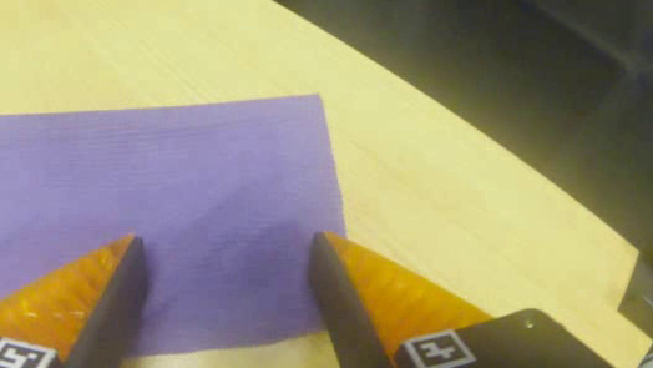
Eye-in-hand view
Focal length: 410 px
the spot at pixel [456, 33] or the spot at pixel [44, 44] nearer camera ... the spot at pixel [44, 44]
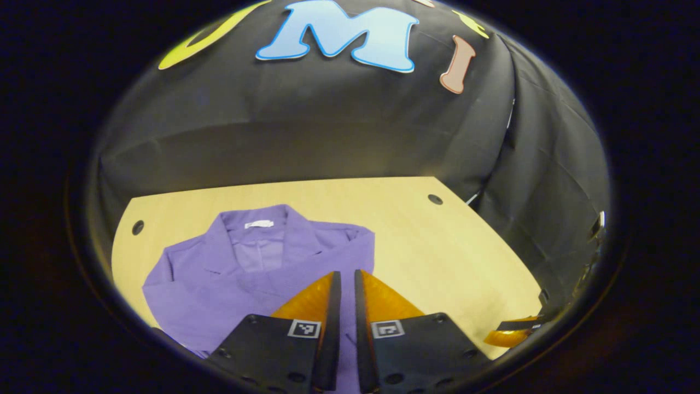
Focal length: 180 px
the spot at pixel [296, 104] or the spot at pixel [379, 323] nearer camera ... the spot at pixel [379, 323]
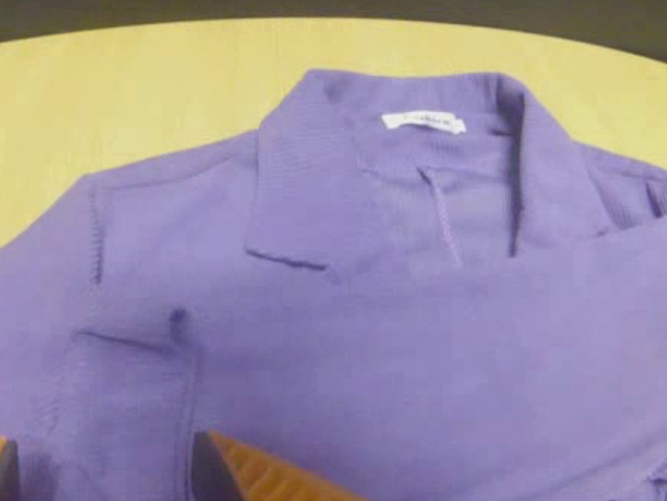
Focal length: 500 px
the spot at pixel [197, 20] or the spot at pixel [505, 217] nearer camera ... the spot at pixel [505, 217]
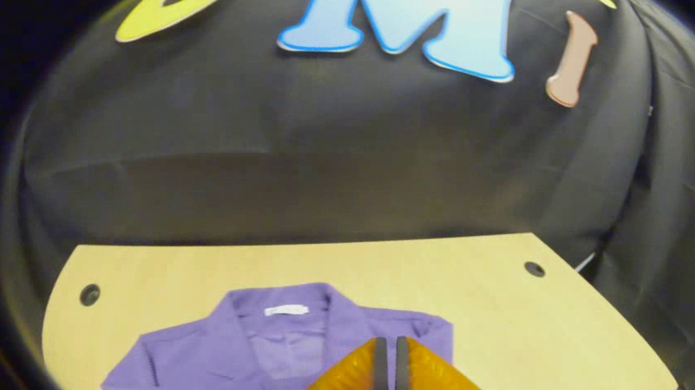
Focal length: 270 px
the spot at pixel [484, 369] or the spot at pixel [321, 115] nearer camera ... the spot at pixel [484, 369]
